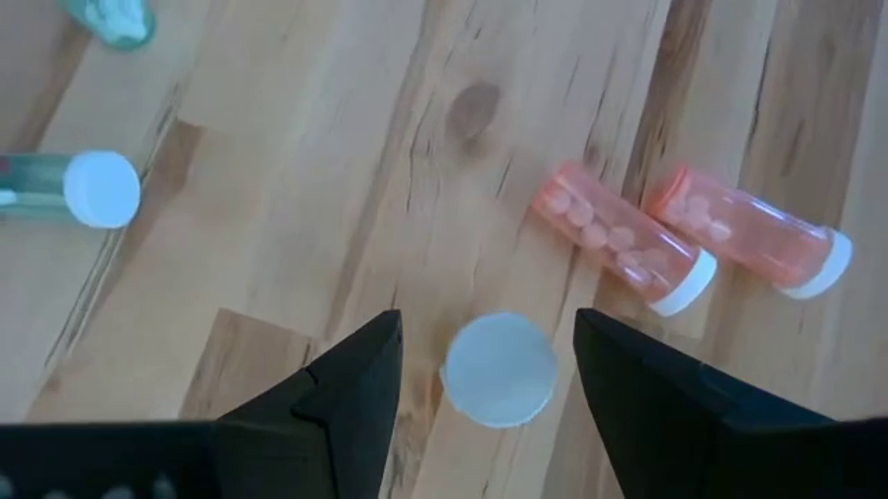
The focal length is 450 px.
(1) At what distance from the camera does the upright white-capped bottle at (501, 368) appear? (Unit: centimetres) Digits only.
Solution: 10.6
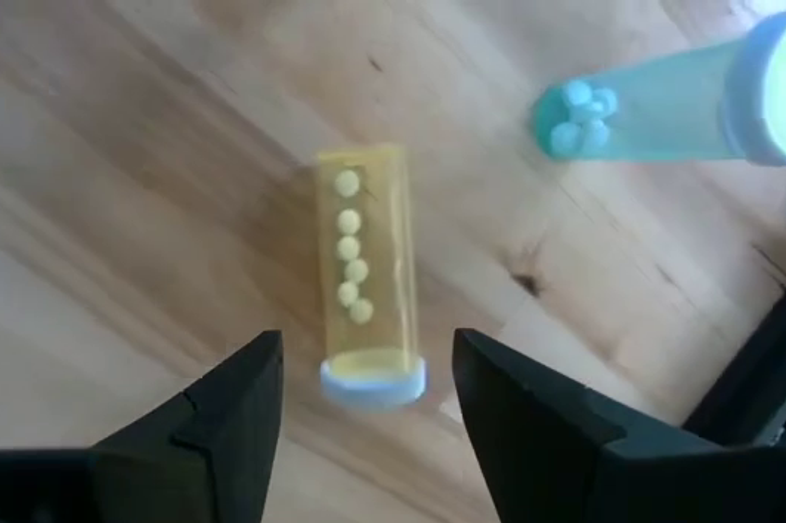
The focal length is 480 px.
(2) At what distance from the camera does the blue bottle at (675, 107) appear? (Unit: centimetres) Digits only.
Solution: 9.9
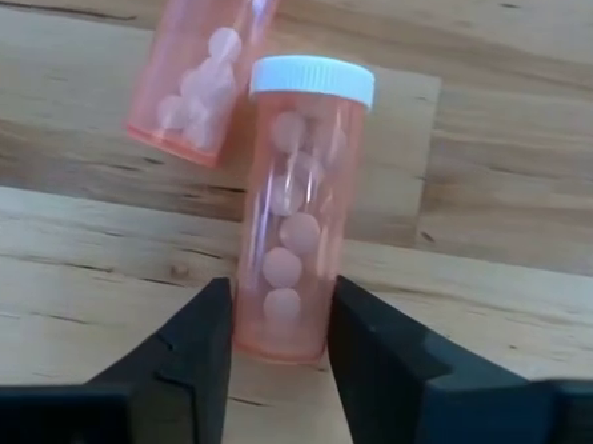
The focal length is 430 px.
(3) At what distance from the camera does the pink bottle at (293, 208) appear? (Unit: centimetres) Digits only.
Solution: 9.4
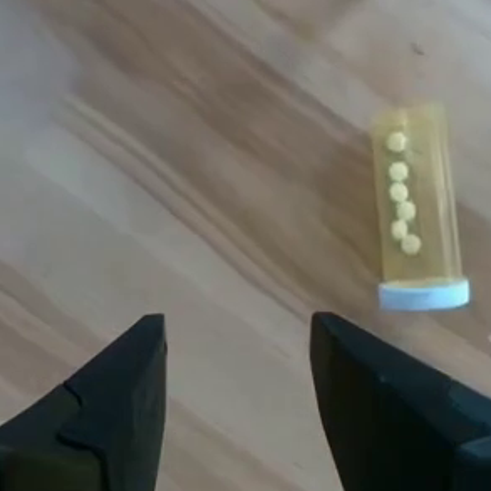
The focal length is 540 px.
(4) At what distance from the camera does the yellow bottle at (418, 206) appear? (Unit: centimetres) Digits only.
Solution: 18.6
